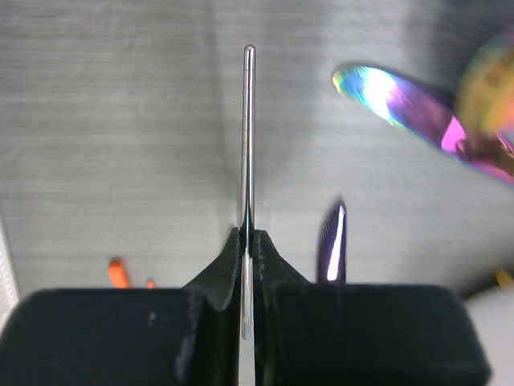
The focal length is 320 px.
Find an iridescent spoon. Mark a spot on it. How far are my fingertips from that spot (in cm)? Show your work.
Where the fingertips would meet: at (250, 233), depth ≈ 14.9 cm
Iridescent spoon: at (411, 106), depth ≈ 13.0 cm
Ahead = object depth - fingertip depth = 13.0 - 14.9 = -1.9 cm
Right of the fingertips ≈ 6.7 cm
Down from the fingertips ≈ -5.5 cm
Distance = √(ahead² + right² + down²) = √((-1.9)² + 6.7² + (-5.5)²) = 8.9 cm
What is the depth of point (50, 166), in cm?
14.5
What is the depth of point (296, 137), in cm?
14.0
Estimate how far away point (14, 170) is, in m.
0.146
